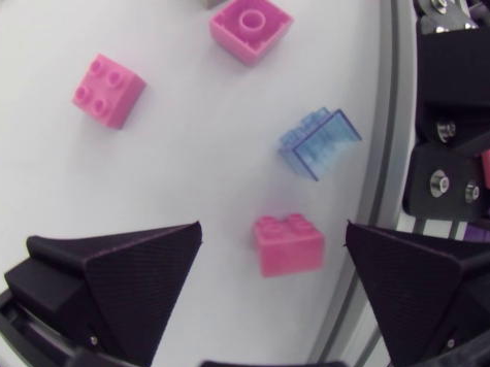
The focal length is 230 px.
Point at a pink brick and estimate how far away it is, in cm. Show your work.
Pixel: (290, 245)
Edges: (256, 248), (323, 238)
Size in pixels = sqrt((323 - 256)**2 + (248 - 238)**2) = 68 px
True size ~ 3.1 cm
Depth = focal length * true size / size in pixels = 230 * 3.1 / 68 = 10.5 cm
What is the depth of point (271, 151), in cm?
13.1
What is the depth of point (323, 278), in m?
0.14
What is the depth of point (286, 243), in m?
0.10
